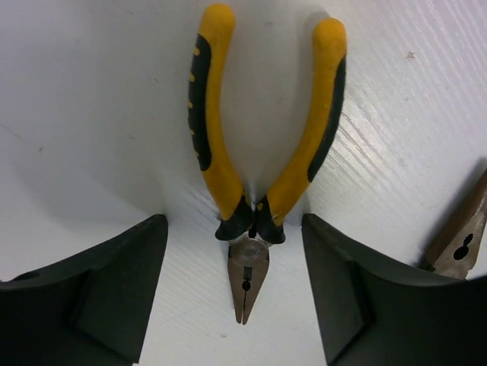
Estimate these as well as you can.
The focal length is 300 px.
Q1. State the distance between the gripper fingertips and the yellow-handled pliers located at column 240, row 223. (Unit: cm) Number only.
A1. 1.6

